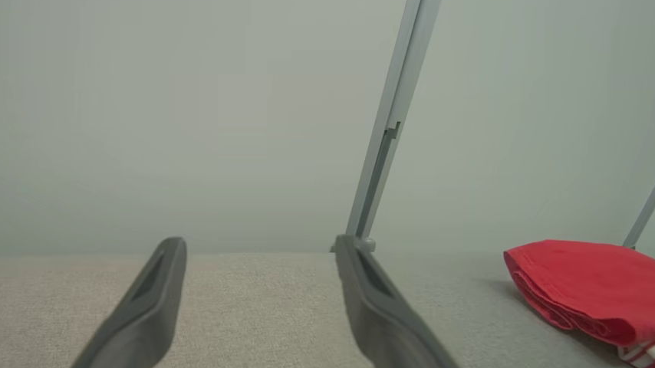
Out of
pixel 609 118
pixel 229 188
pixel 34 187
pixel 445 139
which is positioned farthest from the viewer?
pixel 609 118

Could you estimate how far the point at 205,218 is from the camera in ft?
2.145

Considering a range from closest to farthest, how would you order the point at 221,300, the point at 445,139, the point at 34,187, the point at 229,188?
1. the point at 221,300
2. the point at 34,187
3. the point at 229,188
4. the point at 445,139

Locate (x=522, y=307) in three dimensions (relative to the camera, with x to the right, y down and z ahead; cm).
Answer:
(21.1, 13.5, 43.1)

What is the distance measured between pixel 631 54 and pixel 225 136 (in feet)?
3.140

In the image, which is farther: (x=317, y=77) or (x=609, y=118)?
(x=609, y=118)

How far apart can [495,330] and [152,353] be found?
365 mm

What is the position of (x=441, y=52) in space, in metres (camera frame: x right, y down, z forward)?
(0.213, -0.249, 0.783)

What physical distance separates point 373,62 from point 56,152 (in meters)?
0.556

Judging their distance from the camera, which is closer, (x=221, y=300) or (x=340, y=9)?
(x=221, y=300)

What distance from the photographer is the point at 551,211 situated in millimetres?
1057

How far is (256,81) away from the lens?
2.074ft

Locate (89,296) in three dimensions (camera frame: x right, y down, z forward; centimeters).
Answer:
(-19.2, 9.1, 27.2)

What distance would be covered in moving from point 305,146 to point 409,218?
0.325m

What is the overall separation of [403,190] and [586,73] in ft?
1.619

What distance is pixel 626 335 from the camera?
1.154 ft

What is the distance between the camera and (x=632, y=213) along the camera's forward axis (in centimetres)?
119.5

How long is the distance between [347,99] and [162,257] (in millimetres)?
665

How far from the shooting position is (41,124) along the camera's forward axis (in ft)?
1.622

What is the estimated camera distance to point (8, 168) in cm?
48.7

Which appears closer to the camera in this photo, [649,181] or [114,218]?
[114,218]

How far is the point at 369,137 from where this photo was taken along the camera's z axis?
0.768 meters

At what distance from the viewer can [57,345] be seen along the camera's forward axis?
0.215m
